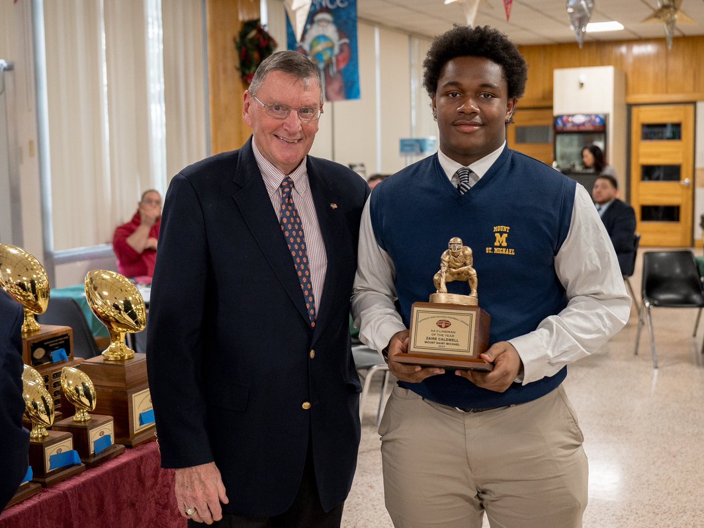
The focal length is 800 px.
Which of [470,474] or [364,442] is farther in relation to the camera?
[364,442]

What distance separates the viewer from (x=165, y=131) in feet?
25.4

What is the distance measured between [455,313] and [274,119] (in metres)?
0.61

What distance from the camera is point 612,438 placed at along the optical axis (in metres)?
4.65

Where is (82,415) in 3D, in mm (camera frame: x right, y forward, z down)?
(-765, 2258, 429)

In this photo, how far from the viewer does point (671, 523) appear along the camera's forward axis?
353 cm

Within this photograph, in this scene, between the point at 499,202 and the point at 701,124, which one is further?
the point at 701,124

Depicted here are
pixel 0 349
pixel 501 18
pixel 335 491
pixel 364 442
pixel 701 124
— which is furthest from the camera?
pixel 701 124

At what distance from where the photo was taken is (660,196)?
44.9ft

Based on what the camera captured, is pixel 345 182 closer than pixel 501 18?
Yes

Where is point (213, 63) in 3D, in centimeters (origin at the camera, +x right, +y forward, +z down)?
(-137, 789, -198)

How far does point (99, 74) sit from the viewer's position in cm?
689

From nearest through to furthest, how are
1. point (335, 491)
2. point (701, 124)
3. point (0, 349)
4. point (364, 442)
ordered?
point (0, 349), point (335, 491), point (364, 442), point (701, 124)

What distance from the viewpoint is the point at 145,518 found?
242cm

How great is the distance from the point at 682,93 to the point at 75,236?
34.8 ft

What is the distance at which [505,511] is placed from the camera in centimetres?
176

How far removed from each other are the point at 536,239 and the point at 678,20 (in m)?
6.55

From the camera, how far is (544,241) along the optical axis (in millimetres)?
1716

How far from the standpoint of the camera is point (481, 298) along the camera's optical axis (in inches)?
68.5

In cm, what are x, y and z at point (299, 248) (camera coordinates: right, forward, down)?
(-12, 187, -4)

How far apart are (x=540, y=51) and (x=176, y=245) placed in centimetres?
1354

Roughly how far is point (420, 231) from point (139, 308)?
1040 millimetres

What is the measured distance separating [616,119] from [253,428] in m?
12.5
